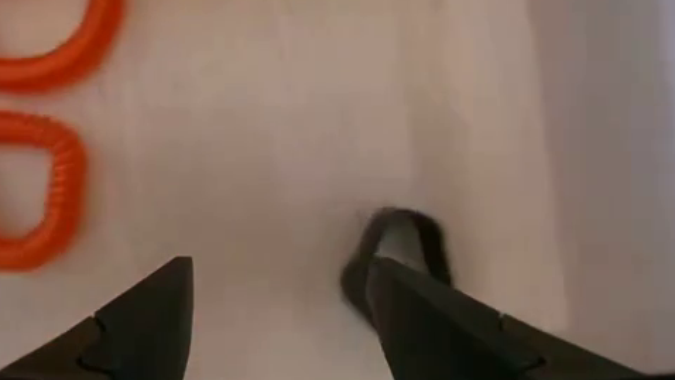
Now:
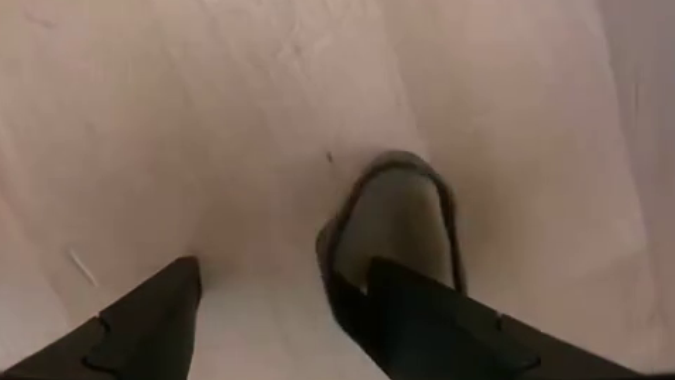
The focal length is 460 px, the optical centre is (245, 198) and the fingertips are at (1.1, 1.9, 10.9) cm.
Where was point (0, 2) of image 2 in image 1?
[154, 66]
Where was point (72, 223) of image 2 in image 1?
[164, 227]
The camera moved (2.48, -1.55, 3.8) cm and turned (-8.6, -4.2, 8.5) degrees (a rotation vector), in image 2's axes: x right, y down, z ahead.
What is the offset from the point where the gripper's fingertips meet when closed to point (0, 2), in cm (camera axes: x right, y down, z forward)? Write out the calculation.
Same point in image 1: (154, 66)
Lens distortion: small
Without the rotation = (154, 66) rotated by (8.6, 4.2, -8.5) degrees = (160, 3)
Shift in x = 160 - 0 = 160 px
Pixels from centre = 160 - 245 = -85 px
Depth = (focal length * move right - pixels from centre * move ahead) / shift = (460 * 2.48 - (-85) * 3.8) / 160 = (1140.8 - (-323)) / 160 = 1463.8 / 160 = 9.1 cm
Right of the camera = (x - centre x) * depth / focal length = (0 - 245) * 9.1 / 460 = -4.8 cm
Down from the camera = (y - centre y) * depth / focal length = (2 - 198) * 9.1 / 460 = -3.9 cm
From the fingertips = (right, down, depth) - fingertips = (-4.8, -3.9, 9.1) - (1.1, 1.9, 10.9) = (-5.9, -5.8, -1.8) cm
Between the fingers? no
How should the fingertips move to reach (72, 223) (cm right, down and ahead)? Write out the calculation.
Same point in image 1: (164, 227)
Lens distortion: small
Without the rotation = (164, 227) rotated by (8.6, 4.2, -8.5) degrees = (198, 167)
Shift in x = 198 - 72 = 126 px
Pixels from centre = 198 - 245 = -47 px
Depth = (focal length * move right - pixels from centre * move ahead) / shift = (460 * 2.48 - (-47) * 3.8) / 126 = (1140.8 - (-178.6)) / 126 = 1319.4 / 126 = 10.5 cm
Right of the camera = (x - centre x) * depth / focal length = (72 - 245) * 10.5 / 460 = -3.9 cm
Down from the camera = (y - centre y) * depth / focal length = (223 - 198) * 10.5 / 460 = 0.6 cm
From the fingertips = (right, down, depth) - fingertips = (-3.9, 0.6, 10.5) - (1.1, 1.9, 10.9) = (-5.0, -1.3, -0.4) cm
Between the fingers? no
